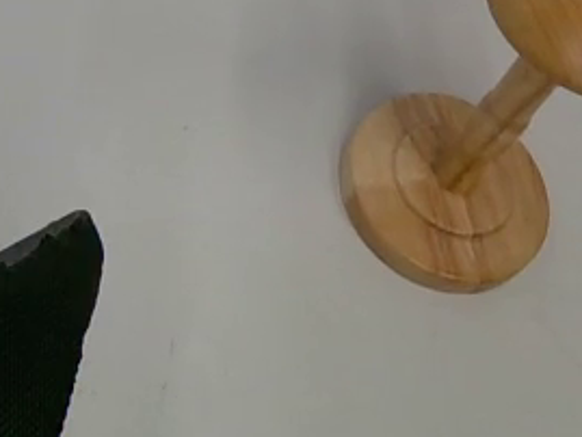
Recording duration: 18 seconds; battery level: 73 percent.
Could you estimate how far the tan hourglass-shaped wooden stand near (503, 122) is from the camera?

I'd estimate 51.0 centimeters.

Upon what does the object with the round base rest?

A pale, plain surface

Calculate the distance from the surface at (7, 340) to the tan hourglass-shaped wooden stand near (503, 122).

Roughly 43.4 centimeters.

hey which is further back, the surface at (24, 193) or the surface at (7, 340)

It's the surface at (24, 193).

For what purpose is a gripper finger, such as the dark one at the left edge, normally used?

Grasping objects

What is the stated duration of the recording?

18 seconds

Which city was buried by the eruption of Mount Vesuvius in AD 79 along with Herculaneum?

Pompeii

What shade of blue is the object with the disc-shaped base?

It is not blue; it is light brown.

